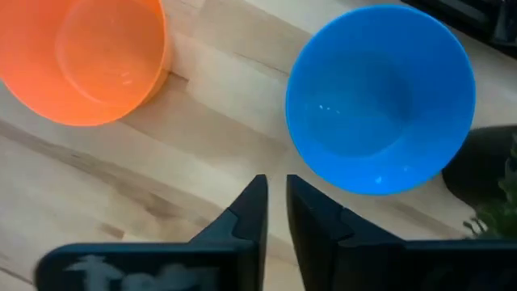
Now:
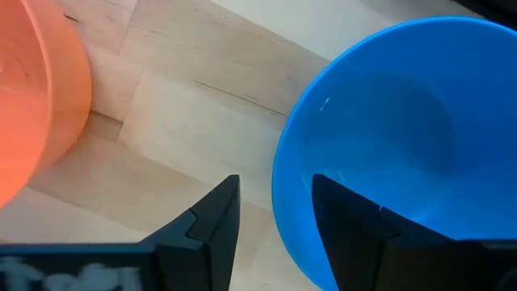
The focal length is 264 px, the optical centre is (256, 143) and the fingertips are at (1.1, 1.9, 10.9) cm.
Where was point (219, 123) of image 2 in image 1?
[250, 80]
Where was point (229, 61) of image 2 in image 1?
[258, 40]
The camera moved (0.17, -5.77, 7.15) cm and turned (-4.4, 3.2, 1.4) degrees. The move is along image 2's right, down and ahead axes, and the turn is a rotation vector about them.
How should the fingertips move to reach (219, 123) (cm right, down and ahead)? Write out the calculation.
Match in image 1: (250, 80)
Lens distortion: small
With the camera's turn undone = (250, 80) rotated by (4.4, -3.2, -1.4) degrees = (233, 58)
Shift in y = 58 - 123 = -65 px
Pixels from centre = 58 - 143 = -85 px
Depth = (focal length * move down - pixels from centre * move ahead) / shift = (264 * (-5.77) - (-85) * 7.15) / (-65) = (-1523.28 - (-607.75)) / (-65) = -915.53 / (-65) = 14.1 cm
Right of the camera = (x - centre x) * depth / focal length = (219 - 256) * 14.1 / 264 = -2.0 cm
Down from the camera = (y - centre y) * depth / focal length = (123 - 143) * 14.1 / 264 = -1.1 cm
From the fingertips = (right, down, depth) - fingertips = (-2.0, -1.1, 14.1) - (1.1, 1.9, 10.9) = (-3.1, -3.0, 3.2) cm
Between the fingers? no
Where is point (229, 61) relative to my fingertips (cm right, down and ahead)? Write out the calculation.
Match in image 1: (258, 40)
Lens distortion: small
With the camera's turn undone = (258, 40) rotated by (4.4, -3.2, -1.4) degrees = (240, 16)
Shift in y = 16 - 61 = -45 px
Pixels from centre = 16 - 143 = -127 px
Depth = (focal length * move down - pixels from centre * move ahead) / shift = (264 * (-5.77) - (-127) * 7.15) / (-45) = (-1523.28 - (-908.05)) / (-45) = -615.23 / (-45) = 13.7 cm
Right of the camera = (x - centre x) * depth / focal length = (229 - 256) * 13.7 / 264 = -1.4 cm
Down from the camera = (y - centre y) * depth / focal length = (61 - 143) * 13.7 / 264 = -4.3 cm
From the fingertips = (right, down, depth) - fingertips = (-1.4, -4.3, 13.7) - (1.1, 1.9, 10.9) = (-2.5, -6.2, 2.8) cm
Between the fingers? no
